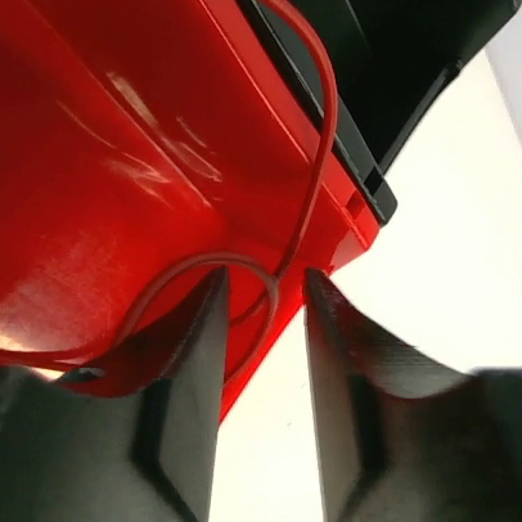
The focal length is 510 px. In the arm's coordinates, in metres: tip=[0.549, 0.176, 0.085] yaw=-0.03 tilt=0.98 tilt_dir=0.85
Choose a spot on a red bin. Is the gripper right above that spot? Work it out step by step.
Red bin: at (52, 162)
Where the gripper would land: (152, 241)
Gap right in the picture ≈ -0.035 m
Gap up in the picture ≈ 0.033 m
Picture right, in the arm's axes = (cos(yaw), sin(yaw)) = (cos(-0.03), sin(-0.03)) = (1.000, -0.030)
Picture up, in the arm's axes = (-sin(yaw), cos(yaw)) = (0.030, 1.000)
Move = gap right · picture right + gap up · picture up = -0.035 · (1.000, -0.030) + 0.033 · (0.030, 1.000) = (-0.034, 0.034) m
New position = tip + move = (0.549, 0.176) + (-0.034, 0.034) = (0.515, 0.210) m
Length of the move = √((-0.034)² + 0.034²) = 0.048 m
Lined up (within 0.02 m)? 0.048 ≥ 0.02, so no
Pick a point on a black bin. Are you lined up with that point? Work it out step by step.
Black bin: at (397, 9)
Where the gripper would land: (152, 241)
Gap right in the picture ≈ 0.130 m
Gap up in the picture ≈ 0.101 m
Picture right, in the arm's axes = (cos(yaw), sin(yaw)) = (cos(-0.03), sin(-0.03)) = (1.000, -0.030)
Picture up, in the arm's axes = (-sin(yaw), cos(yaw)) = (0.030, 1.000)
Move = gap right · picture right + gap up · picture up = 0.130 · (1.000, -0.030) + 0.101 · (0.030, 1.000) = (0.133, 0.097) m
New position = tip + move = (0.549, 0.176) + (0.133, 0.097) = (0.682, 0.273) m
Length of the move = √(0.133² + 0.097²) = 0.165 m
Lined up (within 0.02 m)? 0.165 ≥ 0.02, so no
